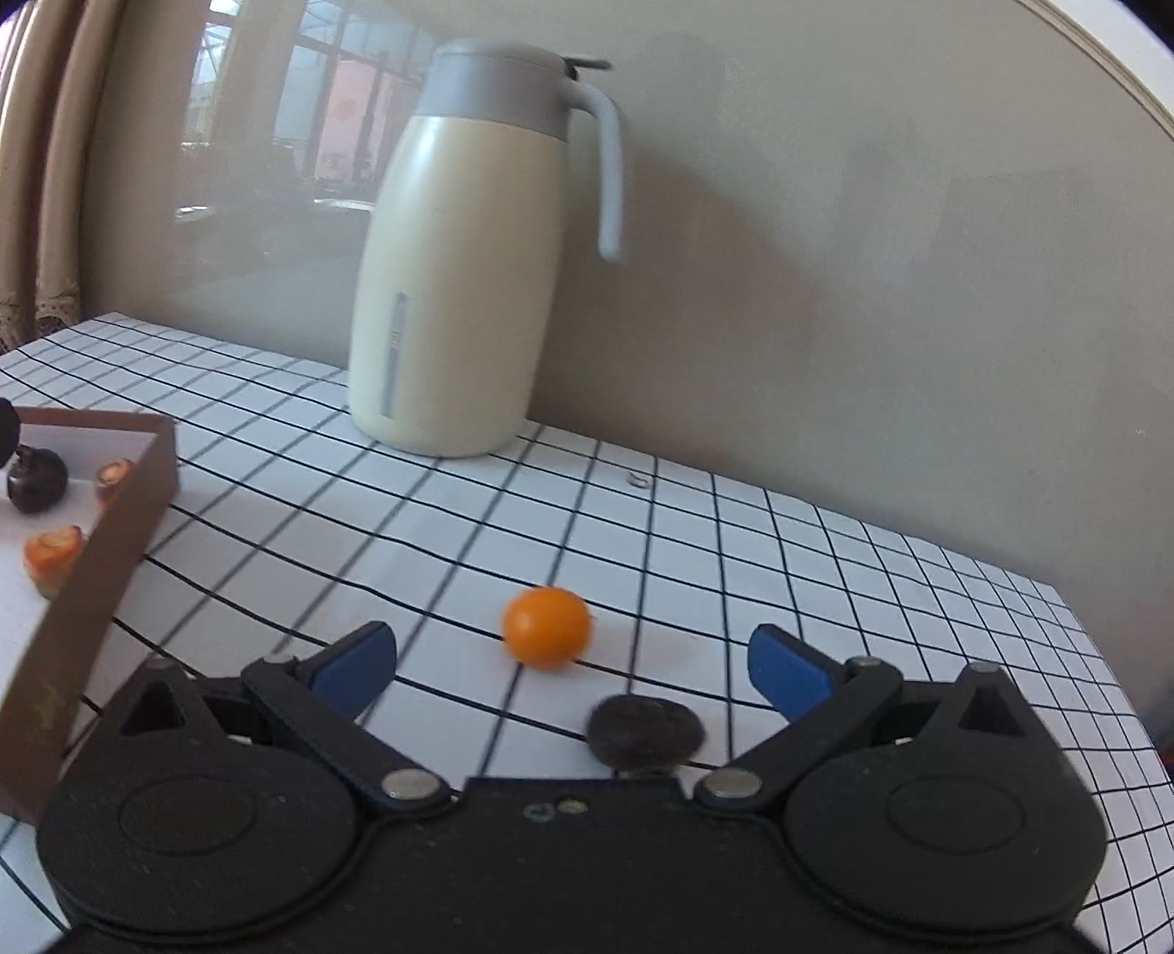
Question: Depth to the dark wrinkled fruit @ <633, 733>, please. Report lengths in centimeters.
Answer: The distance between the lens and the dark wrinkled fruit @ <633, 733> is 17.7 cm.

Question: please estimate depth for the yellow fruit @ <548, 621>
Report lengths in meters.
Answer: From the viewpoint of this photo, the yellow fruit @ <548, 621> is 0.213 m away.

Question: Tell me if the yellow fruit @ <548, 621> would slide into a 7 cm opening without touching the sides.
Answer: yes

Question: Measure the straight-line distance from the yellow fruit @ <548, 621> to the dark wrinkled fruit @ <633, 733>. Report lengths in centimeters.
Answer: In the real scene, the yellow fruit @ <548, 621> and the dark wrinkled fruit @ <633, 733> are separated by 5.8 cm, point to point.

